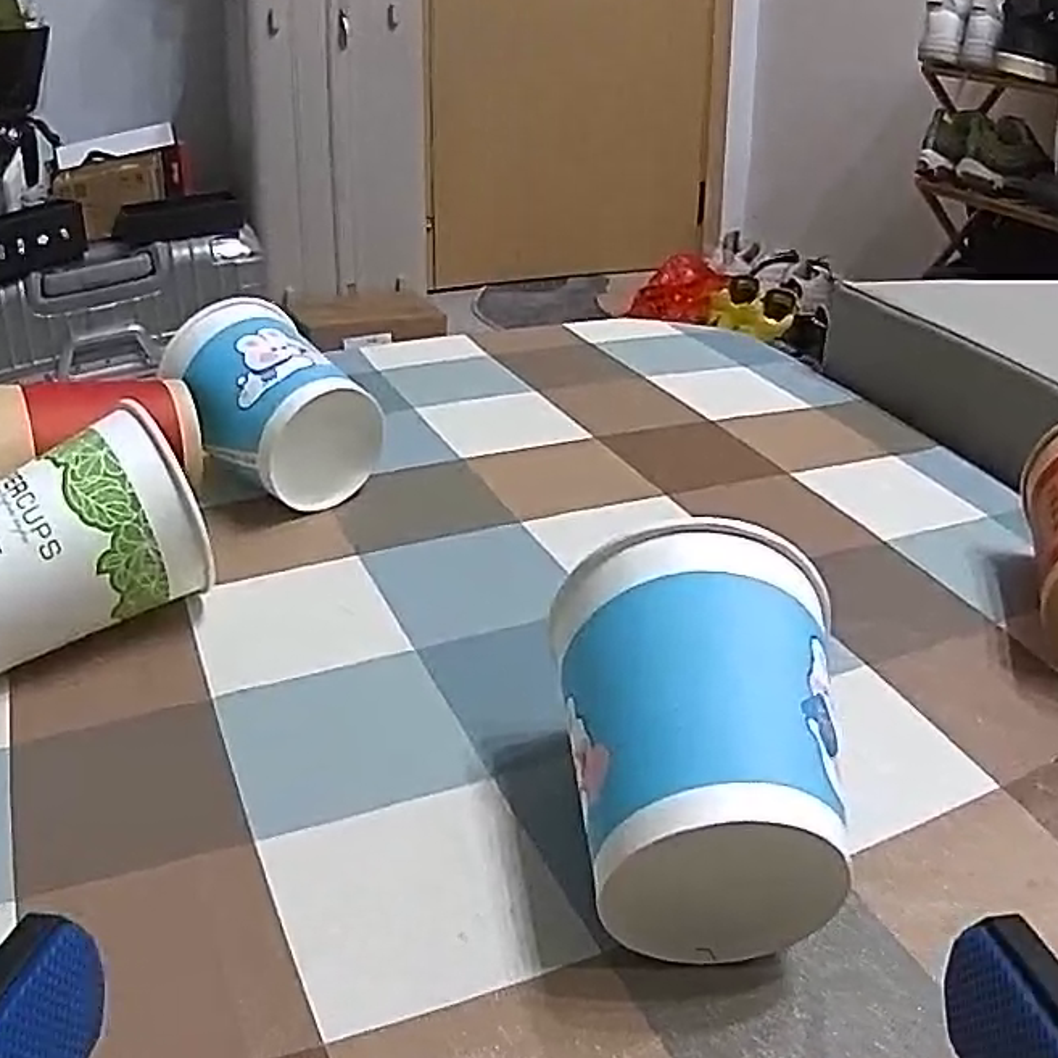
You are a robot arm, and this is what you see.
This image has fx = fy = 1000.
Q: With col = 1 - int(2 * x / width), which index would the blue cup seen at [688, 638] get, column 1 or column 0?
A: column 0
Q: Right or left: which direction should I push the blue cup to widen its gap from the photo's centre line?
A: right
